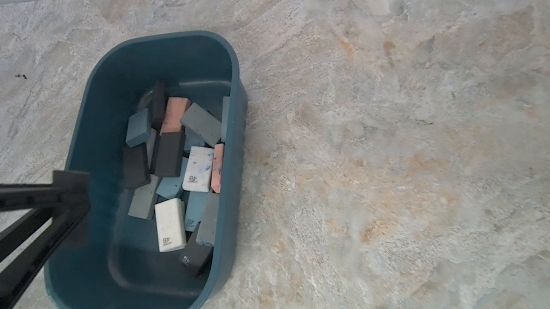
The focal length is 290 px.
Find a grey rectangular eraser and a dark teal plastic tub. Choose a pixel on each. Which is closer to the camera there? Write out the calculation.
Grey rectangular eraser: at (205, 232), depth ≈ 25.2 cm
Dark teal plastic tub: at (111, 281), depth ≈ 28.5 cm
Depths: 25.2 < 28.5
Closer: grey rectangular eraser
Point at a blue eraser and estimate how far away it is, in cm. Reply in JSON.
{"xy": [139, 120], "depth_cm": 31.7}
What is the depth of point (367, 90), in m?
0.29
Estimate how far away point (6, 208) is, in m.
0.14
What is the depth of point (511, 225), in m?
0.23
